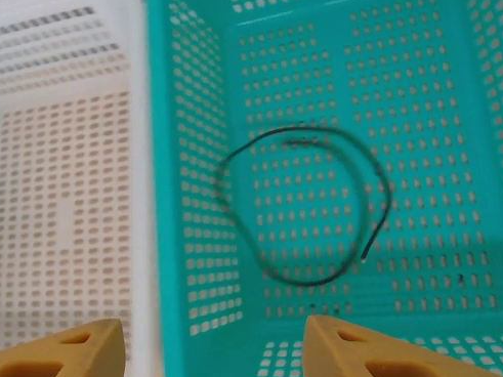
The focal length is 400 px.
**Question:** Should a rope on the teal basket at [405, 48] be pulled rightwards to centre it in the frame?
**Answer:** no

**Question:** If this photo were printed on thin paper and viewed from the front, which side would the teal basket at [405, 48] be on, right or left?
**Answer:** right

